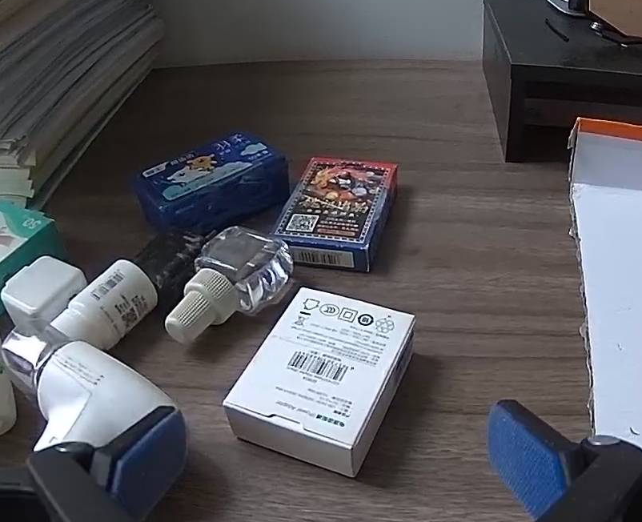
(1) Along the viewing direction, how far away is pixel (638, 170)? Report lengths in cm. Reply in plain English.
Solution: The estimated depth of pixel (638, 170) from the camera is 36.3 cm.
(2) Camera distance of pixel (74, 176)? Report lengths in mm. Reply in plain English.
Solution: Pixel (74, 176) is at a depth of 456 mm.
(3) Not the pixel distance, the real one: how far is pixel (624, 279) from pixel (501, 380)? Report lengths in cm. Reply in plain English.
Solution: Straight-line distance, pixel (624, 279) to pixel (501, 380): 10.7 cm.
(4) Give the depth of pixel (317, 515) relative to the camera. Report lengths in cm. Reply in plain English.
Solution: The range from the camera to pixel (317, 515) is 22.5 cm.
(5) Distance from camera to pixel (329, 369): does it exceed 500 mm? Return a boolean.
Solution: False
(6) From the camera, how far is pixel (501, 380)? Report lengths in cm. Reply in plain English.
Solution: The depth of pixel (501, 380) is 26.8 cm.
